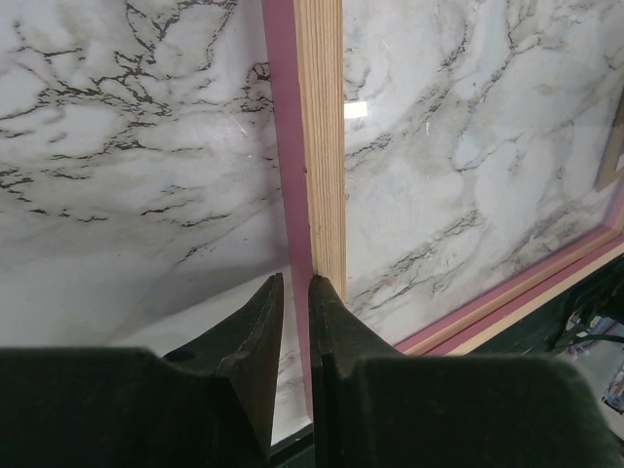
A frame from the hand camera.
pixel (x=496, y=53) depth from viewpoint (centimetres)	17.4
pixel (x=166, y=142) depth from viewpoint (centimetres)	11.5
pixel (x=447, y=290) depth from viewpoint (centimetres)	24.9
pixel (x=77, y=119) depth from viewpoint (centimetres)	10.0
